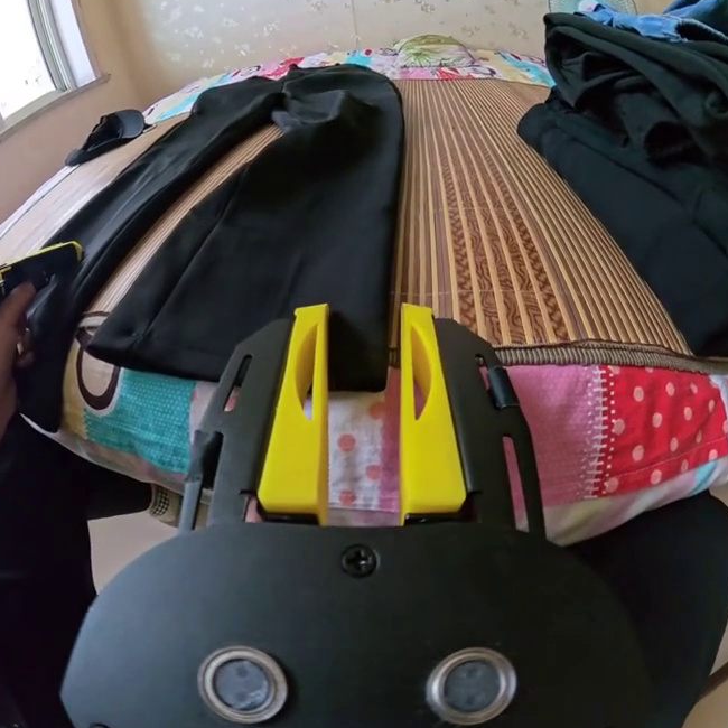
In the real scene, the point at (422, 171) and the point at (166, 274) are separated by 24.1 centimeters, point to point.
The estimated depth of the point at (142, 126) from the camera is 58.7 centimeters.
The estimated distance from the point at (597, 351) to the point at (440, 123) is 37.3 centimeters.
Relative to the camera, the point at (361, 52) is deeper than the point at (440, 123) by 53.4 centimeters.
When the point at (597, 351) and the point at (422, 171) are compared by camera distance, the farther is the point at (422, 171).
From the lens, the point at (166, 274) is about 18.7 centimeters away.
In camera coordinates, the point at (622, 357) has a depth of 13.3 centimeters.
